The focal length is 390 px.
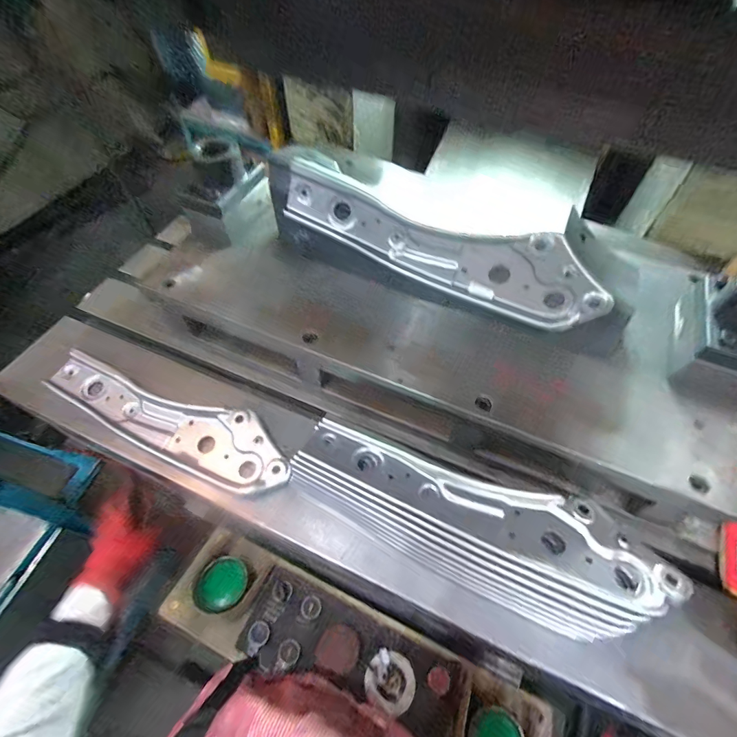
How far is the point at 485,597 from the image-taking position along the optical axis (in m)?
0.478

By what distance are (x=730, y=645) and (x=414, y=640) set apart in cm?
38.1

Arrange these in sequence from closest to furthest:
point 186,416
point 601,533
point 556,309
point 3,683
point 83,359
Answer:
1. point 3,683
2. point 601,533
3. point 556,309
4. point 186,416
5. point 83,359

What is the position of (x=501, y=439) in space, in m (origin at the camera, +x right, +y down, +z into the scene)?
(0.200, 0.107, 0.588)

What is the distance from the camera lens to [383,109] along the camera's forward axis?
1053mm

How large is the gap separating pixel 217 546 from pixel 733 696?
0.700m

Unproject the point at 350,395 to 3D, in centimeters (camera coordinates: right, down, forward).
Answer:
(-2.8, 4.3, 61.8)

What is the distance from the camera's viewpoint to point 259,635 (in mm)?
560

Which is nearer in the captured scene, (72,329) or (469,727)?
(469,727)

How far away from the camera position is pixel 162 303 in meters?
0.617

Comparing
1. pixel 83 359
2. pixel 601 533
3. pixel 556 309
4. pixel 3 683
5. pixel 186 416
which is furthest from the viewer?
pixel 83 359

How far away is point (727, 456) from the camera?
18.07 inches

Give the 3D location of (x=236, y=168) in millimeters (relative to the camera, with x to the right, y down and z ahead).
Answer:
(-204, -310, 605)

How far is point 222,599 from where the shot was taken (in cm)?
57.1

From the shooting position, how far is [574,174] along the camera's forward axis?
3.706 ft

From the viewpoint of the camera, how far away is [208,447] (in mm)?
579

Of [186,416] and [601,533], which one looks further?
[186,416]

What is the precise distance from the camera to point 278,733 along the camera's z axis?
0.353m

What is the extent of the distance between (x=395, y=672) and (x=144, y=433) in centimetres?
50.3

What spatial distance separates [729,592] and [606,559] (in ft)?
0.667

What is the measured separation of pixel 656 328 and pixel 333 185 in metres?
0.489

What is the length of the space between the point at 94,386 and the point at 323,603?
1.654 ft

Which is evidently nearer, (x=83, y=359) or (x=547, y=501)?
(x=547, y=501)
